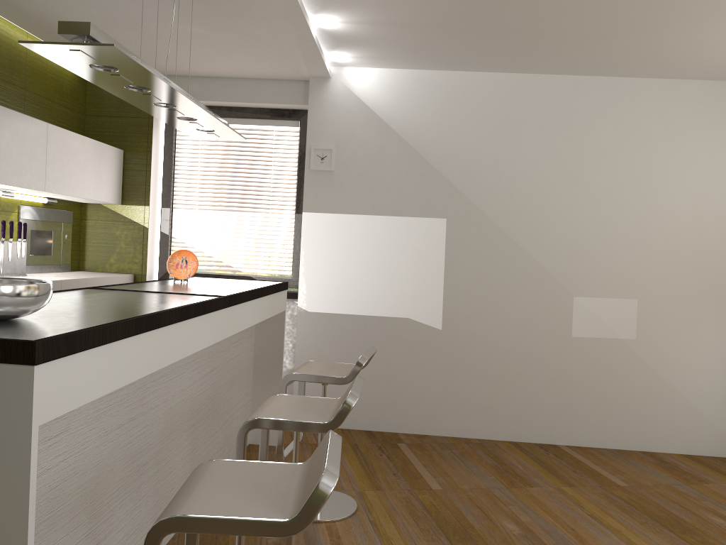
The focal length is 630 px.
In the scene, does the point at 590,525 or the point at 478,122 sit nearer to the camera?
the point at 590,525

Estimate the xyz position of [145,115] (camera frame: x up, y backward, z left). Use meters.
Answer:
(1.24, -4.98, 1.72)

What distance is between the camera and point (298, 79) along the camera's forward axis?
4.85 m

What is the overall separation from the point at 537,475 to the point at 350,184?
2428mm

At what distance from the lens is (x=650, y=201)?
4.63 meters

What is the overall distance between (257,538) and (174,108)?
2.05 metres

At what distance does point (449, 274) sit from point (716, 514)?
2.25 metres

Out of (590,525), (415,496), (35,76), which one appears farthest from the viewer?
(35,76)

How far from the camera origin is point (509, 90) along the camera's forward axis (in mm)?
4676

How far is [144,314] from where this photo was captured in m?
1.98

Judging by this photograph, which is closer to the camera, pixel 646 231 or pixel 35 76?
pixel 35 76

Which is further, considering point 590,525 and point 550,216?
point 550,216

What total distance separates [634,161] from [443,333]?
189cm

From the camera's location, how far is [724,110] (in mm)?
4575

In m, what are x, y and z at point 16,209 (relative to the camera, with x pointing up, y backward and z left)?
(0.42, -4.21, 2.32)

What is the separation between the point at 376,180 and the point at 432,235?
60 cm

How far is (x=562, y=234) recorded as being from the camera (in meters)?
4.68

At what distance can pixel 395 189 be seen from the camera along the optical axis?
476cm

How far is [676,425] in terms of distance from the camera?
4666mm

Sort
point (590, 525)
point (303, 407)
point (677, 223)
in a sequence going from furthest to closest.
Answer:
point (677, 223) → point (590, 525) → point (303, 407)

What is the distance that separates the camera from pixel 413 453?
4.33 m

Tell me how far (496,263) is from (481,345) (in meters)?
0.63

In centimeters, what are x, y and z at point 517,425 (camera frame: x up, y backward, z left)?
(-115, -475, -116)
